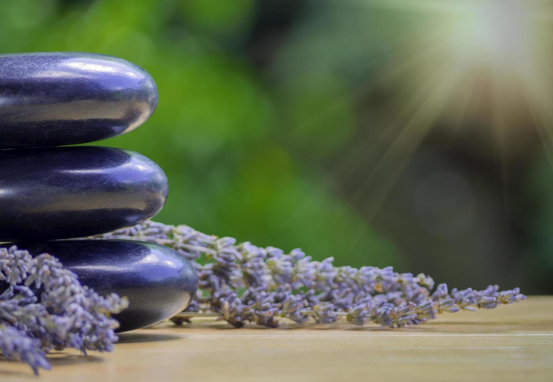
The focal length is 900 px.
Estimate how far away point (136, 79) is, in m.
0.244
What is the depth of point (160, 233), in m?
0.294
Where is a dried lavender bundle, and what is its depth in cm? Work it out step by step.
Location: (304, 284)
Edge pixels: (106, 237), (524, 297)
Size in the image = √((524 - 106)² + (297 - 237)²) = 422 px
Actual size ≈ 13.4 cm
Distance = focal length · actual size / size in the image = 900 · 13.4 / 422 = 28.6 cm
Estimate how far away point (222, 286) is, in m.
0.286
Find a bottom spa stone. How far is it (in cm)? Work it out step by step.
Location: (128, 276)
Edge pixels: (4, 244), (191, 297)
Size in the image = √((191 - 4)² + (297 - 244)²) = 194 px
Actual size ≈ 5.3 cm
Distance = focal length · actual size / size in the image = 900 · 5.3 / 194 = 24.6 cm
